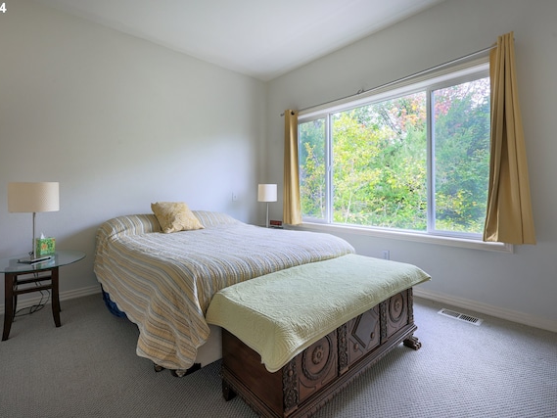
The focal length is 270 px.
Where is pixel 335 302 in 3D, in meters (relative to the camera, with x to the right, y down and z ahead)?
(0.29, 0.47, 1.38)

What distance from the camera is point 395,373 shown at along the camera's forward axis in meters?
1.63

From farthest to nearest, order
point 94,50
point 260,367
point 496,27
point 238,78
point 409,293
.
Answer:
point 238,78 → point 94,50 → point 496,27 → point 409,293 → point 260,367

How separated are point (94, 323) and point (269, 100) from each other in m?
3.76

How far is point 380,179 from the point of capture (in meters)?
3.25

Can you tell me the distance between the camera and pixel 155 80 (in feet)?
10.9

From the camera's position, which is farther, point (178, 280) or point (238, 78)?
point (238, 78)

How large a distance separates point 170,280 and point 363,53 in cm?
320

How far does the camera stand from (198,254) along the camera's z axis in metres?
1.85

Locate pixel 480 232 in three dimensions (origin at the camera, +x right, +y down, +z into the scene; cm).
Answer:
(182, 21, 250)

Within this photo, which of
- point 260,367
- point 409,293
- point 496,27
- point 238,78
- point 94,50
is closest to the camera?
point 260,367

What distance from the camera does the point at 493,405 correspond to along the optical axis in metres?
1.38

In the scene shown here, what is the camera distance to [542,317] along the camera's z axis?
2.15 m

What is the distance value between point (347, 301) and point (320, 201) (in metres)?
2.56

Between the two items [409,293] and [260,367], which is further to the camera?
[409,293]

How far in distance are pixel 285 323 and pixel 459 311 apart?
81.8 inches

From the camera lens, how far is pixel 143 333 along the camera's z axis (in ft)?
4.80

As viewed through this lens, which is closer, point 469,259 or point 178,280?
point 178,280

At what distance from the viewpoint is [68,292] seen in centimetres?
277

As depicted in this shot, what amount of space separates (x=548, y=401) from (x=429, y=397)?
0.58 metres

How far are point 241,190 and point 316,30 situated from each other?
2.29 metres

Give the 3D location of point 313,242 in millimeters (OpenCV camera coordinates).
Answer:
(290, 275, 2271)

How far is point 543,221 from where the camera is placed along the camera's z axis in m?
2.14
